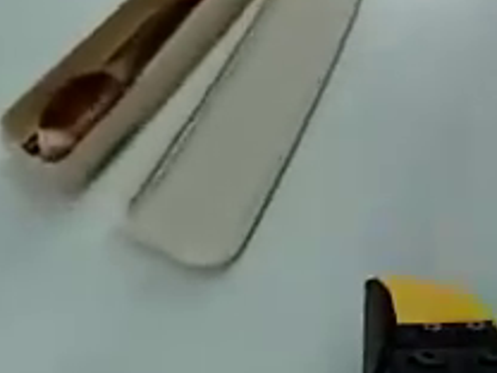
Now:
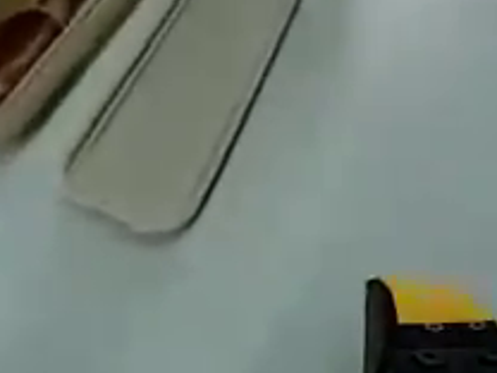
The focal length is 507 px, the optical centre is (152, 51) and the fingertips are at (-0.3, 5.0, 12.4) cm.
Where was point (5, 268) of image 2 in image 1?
[69, 298]
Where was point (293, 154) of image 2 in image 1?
[329, 196]
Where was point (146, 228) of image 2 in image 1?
[197, 262]
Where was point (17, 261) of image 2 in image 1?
[80, 292]
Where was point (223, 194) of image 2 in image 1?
[266, 230]
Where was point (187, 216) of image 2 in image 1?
[234, 250]
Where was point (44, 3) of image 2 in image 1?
[110, 65]
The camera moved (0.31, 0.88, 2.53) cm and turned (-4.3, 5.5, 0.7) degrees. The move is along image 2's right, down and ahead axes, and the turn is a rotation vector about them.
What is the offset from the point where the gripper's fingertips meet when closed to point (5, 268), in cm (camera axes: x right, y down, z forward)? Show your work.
In image 1: (69, 298)
Lens distortion: too large to triangulate
Depth by eye ≈ 16.9 cm
Right of the camera ≈ -5.4 cm
Down from the camera ≈ 8.0 cm
From the fingertips = (right, down, depth) − fingertips = (-5.4, 8.0, 16.9) − (-0.3, 5.0, 12.4) = (-5.1, 3.0, 4.5) cm
Between the fingers? no
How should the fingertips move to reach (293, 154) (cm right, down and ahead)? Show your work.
In image 1: (329, 196)
Lens distortion: too large to triangulate
Depth by eye ≈ 18.8 cm
Right of the camera ≈ 5.5 cm
Down from the camera ≈ 4.0 cm
From the fingertips = (right, down, depth) − fingertips = (5.5, 4.0, 18.8) − (-0.3, 5.0, 12.4) = (5.8, -1.0, 6.4) cm
Between the fingers? no
